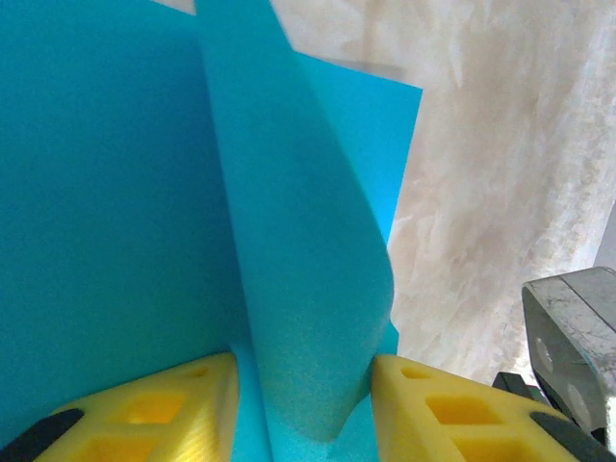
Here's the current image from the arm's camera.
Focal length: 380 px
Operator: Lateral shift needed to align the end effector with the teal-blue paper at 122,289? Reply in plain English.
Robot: Just about 34 millimeters to the left.
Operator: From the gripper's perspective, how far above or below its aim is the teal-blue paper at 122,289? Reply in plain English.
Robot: Shift 33 millimeters up to line up.
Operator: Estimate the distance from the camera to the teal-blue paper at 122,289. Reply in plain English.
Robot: The teal-blue paper at 122,289 sits about 69 millimeters away.
